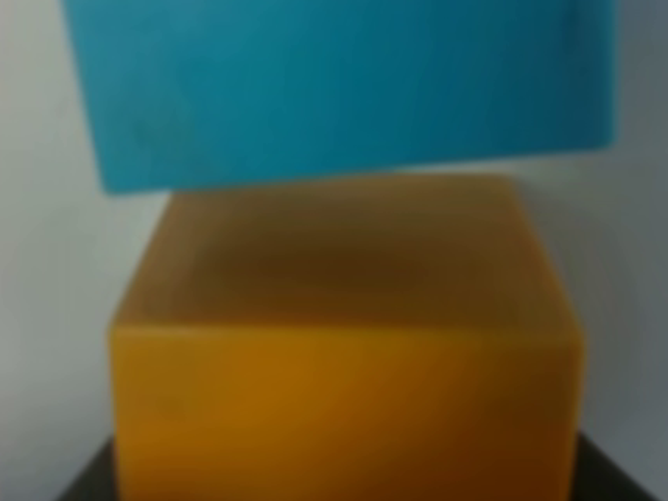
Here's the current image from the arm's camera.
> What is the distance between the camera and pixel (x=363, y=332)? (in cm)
It's 7.9 cm away.
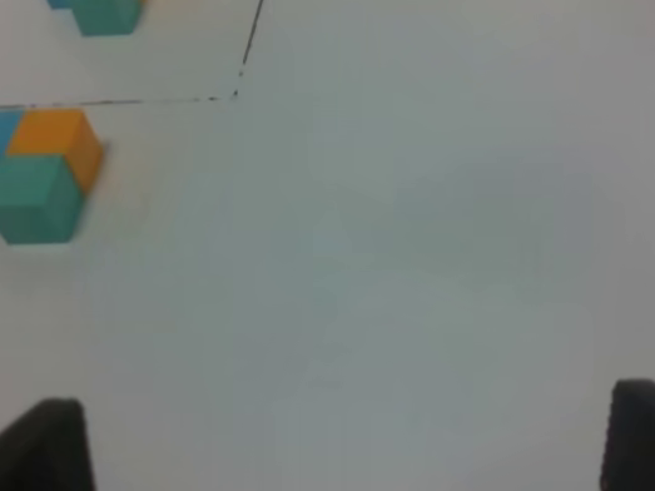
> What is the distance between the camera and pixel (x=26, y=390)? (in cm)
It's 41.1 cm away.
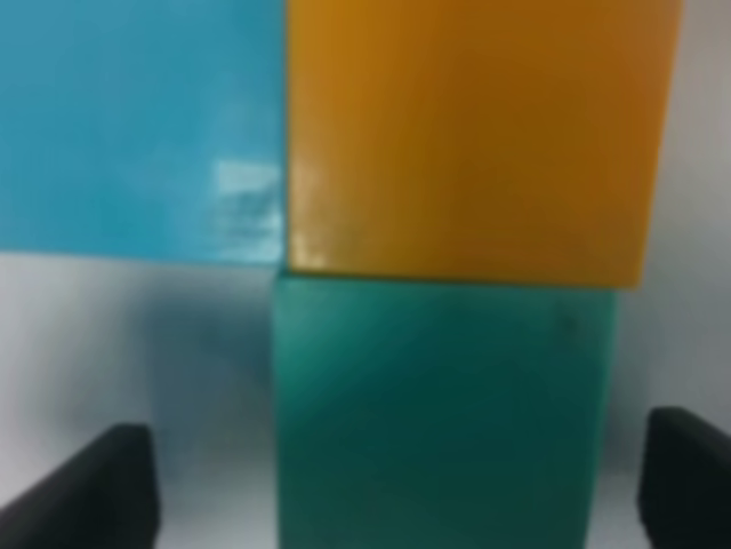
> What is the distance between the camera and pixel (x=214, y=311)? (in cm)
It's 12.4 cm away.
